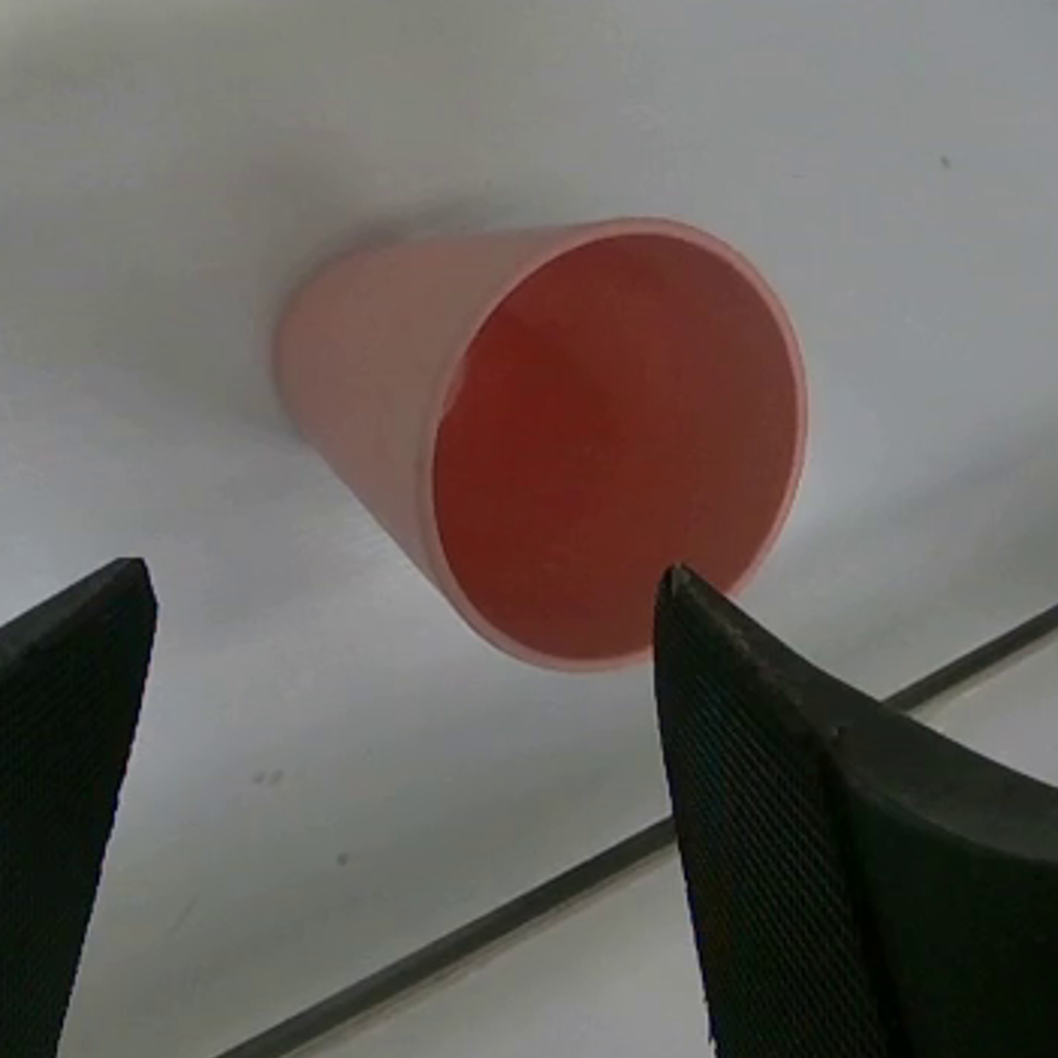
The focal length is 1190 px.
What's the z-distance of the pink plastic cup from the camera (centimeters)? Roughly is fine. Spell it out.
thirty-one centimetres
